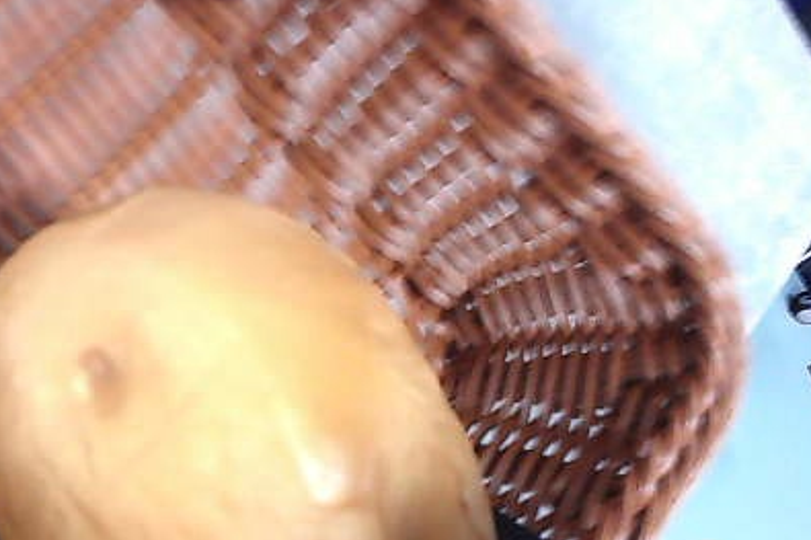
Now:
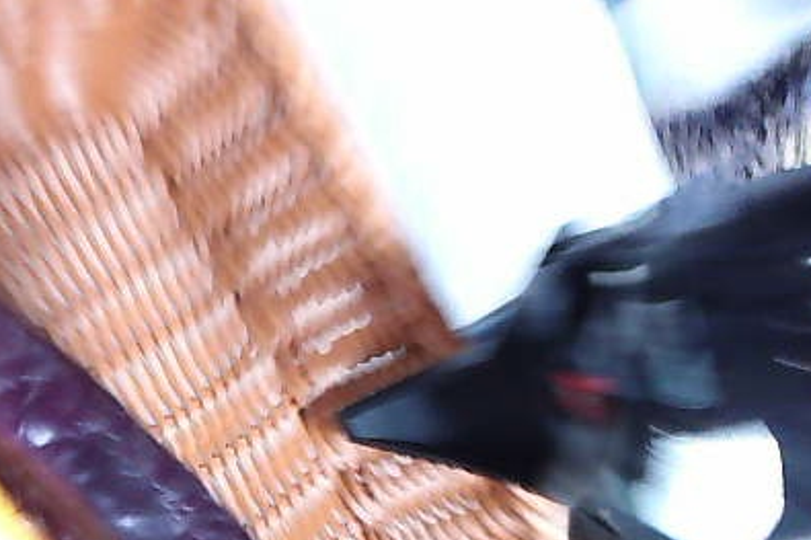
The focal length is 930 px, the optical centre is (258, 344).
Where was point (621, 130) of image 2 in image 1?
out of view
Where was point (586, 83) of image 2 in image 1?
out of view
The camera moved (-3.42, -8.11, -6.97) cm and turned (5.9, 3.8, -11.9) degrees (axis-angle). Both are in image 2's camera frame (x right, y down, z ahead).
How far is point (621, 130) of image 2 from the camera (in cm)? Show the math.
Same point in image 1: out of view, so can't triangulate
Depth by eye ≈ 56.5 cm
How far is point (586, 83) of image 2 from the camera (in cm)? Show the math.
Same point in image 1: out of view, so can't triangulate
Depth by eye ≈ 55.1 cm
